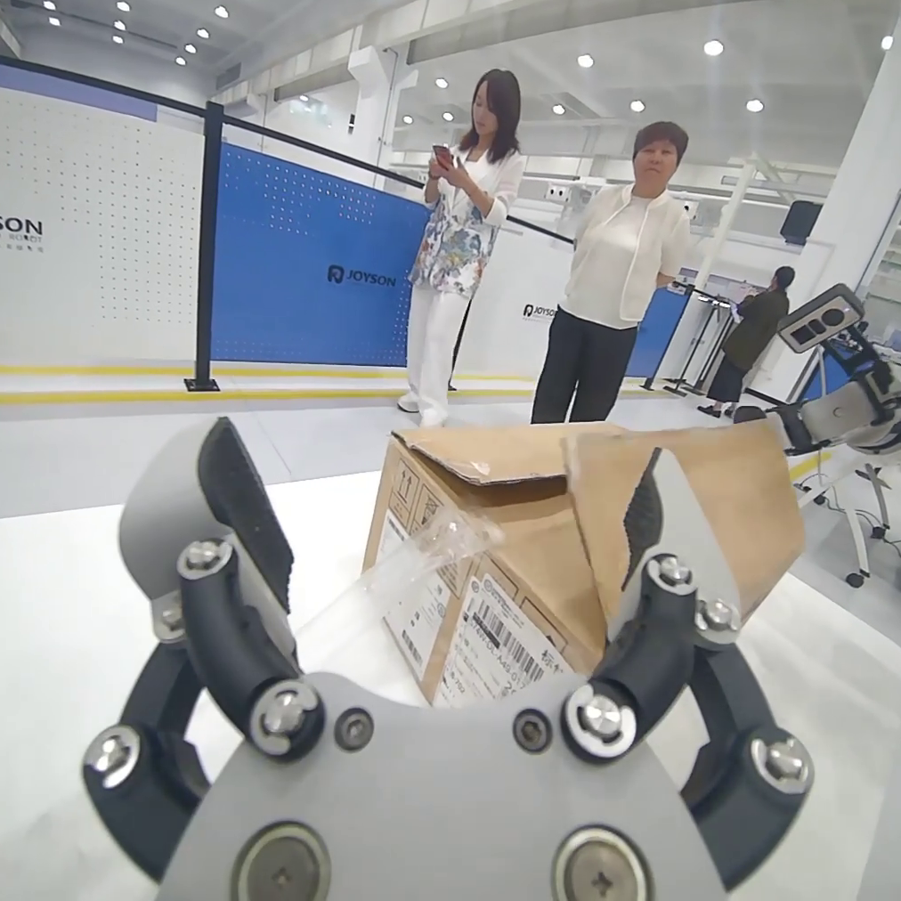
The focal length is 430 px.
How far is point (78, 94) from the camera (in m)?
1.34
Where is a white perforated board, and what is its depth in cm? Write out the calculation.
Location: (110, 187)
Edges: (33, 95), (33, 361)
Size in pixels = 361 - 95 = 266 px
Real size: about 96.0 cm
Depth = focal length * real size / size in pixels = 430 * 96.0 / 266 = 155.2 cm
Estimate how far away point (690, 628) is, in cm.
7.3
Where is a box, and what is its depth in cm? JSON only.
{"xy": [526, 608], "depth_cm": 23.6}
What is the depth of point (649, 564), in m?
0.09
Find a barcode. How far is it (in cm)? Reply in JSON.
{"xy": [494, 625], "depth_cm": 25.7}
